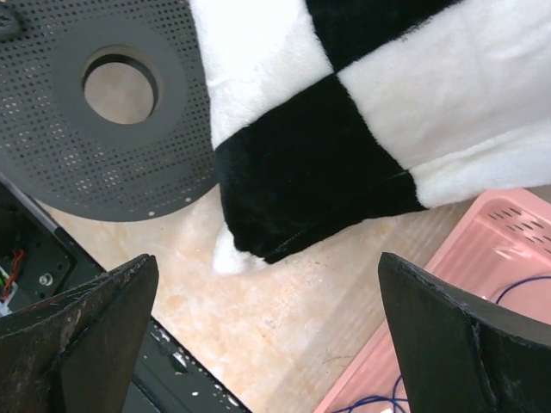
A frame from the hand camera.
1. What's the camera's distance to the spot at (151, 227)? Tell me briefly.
0.388 metres, roughly.
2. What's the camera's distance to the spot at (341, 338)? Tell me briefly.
0.326 metres, roughly.
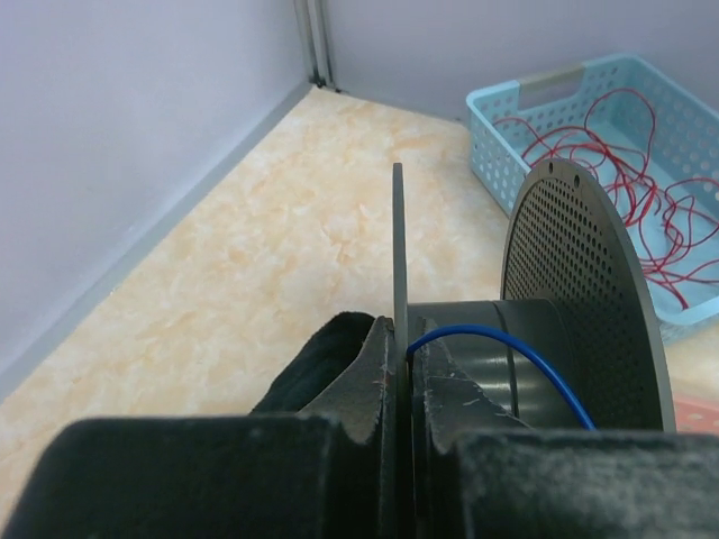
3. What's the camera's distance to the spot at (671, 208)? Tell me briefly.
0.463 metres, roughly.
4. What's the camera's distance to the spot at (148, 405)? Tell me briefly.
0.396 metres, roughly.
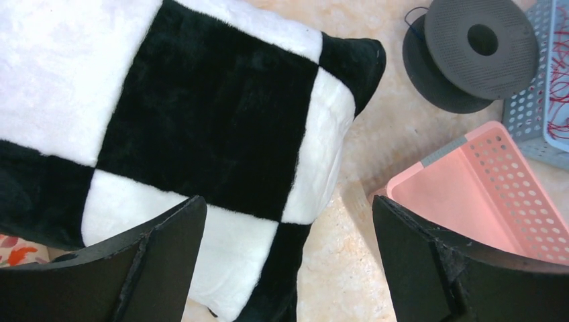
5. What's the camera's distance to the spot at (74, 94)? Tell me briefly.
0.217 metres, roughly.
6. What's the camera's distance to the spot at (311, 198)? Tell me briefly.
0.264 metres, roughly.
